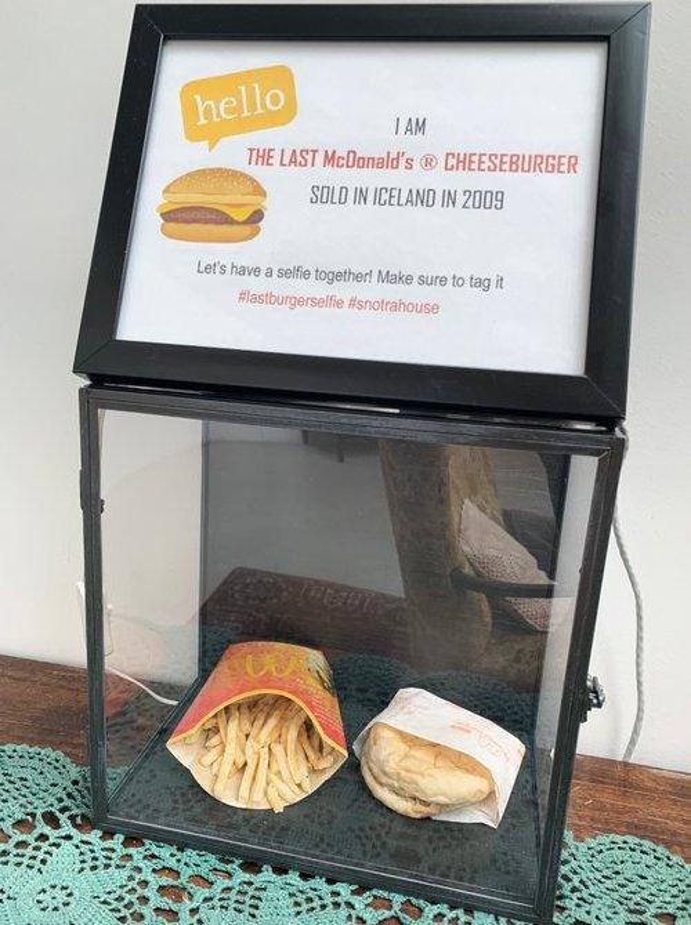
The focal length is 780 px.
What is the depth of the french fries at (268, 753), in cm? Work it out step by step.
Opposite edges: (210, 795), (305, 713)
Physical span ≈ 11.7 cm
Span in pixels = sqrt((305 - 210)^2 + (795 - 713)^2) = 125 px
Depth = focal length * physical span / span in pixels = 780 * 11.7 / 125 = 73.0 cm
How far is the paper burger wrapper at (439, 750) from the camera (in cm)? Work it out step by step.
Opposite edges: (361, 730), (509, 798)
Physical span ≈ 14.2 cm
Span in pixels = sqrt((509 - 361)^2 + (798 - 730)^2) = 163 px
Depth = focal length * physical span / span in pixels = 780 * 14.2 / 163 = 68.0 cm
